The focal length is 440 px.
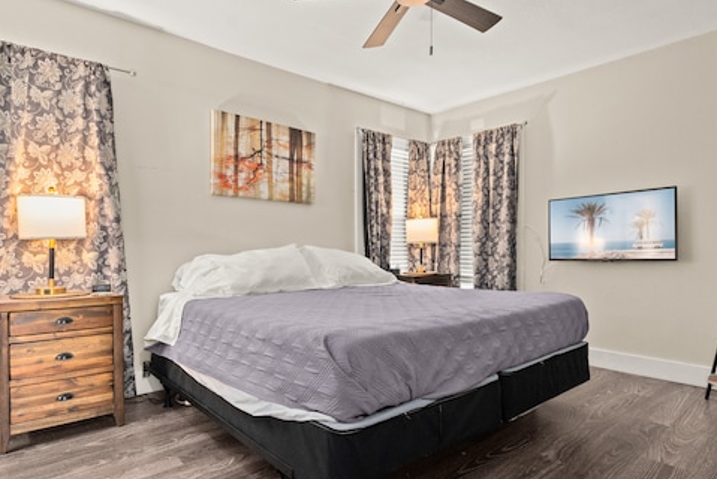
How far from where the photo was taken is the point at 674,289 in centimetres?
360

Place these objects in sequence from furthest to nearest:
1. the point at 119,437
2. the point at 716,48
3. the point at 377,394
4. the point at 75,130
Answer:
the point at 716,48 > the point at 75,130 > the point at 119,437 > the point at 377,394

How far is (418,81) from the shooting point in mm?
4541

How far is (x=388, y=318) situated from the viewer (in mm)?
2048

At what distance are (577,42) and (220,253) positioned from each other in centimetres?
342

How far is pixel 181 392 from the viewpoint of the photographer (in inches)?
102

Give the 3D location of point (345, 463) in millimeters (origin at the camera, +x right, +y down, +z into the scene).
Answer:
(-48, 773, 1474)

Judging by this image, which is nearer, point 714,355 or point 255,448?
point 255,448

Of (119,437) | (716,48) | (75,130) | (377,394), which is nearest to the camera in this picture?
(377,394)

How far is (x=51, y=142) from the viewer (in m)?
2.80

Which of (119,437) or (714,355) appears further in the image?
(714,355)

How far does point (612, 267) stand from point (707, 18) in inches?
78.6

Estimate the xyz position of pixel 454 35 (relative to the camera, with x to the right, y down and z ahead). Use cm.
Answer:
(76, -162, 355)

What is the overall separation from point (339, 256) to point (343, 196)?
98cm

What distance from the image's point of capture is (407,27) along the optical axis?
343 centimetres

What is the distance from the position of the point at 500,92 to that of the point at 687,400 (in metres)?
3.32

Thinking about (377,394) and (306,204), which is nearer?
(377,394)

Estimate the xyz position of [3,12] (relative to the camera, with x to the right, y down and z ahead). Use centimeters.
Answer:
(-222, -141, 274)

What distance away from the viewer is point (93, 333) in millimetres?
2488

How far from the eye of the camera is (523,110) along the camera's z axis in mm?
4626

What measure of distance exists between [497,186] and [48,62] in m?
3.98

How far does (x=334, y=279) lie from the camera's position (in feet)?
11.6

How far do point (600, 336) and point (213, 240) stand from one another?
3571 millimetres
